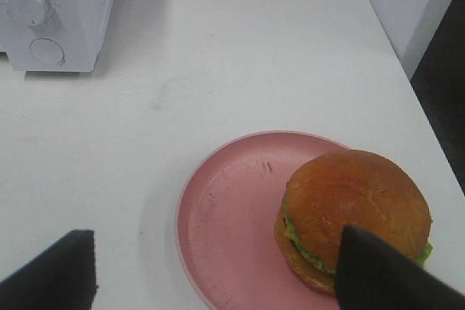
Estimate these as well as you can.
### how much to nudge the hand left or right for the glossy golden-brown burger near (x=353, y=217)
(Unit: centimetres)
9.9 cm right

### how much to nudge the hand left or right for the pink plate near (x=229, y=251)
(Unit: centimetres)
1.6 cm right

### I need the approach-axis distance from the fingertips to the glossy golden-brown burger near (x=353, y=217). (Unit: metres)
around 0.160 m

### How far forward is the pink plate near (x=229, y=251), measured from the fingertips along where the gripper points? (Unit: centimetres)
around 22.0 cm

